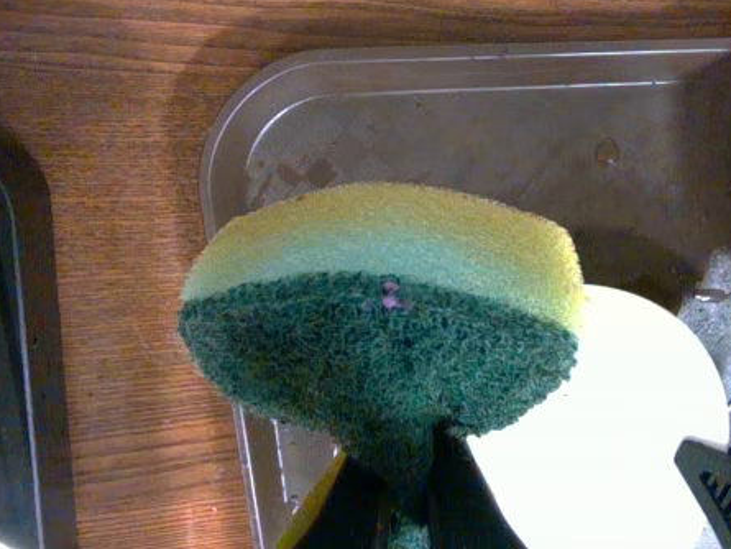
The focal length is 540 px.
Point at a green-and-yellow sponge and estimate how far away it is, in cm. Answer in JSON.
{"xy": [383, 309], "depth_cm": 6.5}
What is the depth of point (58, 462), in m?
0.197
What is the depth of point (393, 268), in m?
0.063
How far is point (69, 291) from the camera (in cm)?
20.0
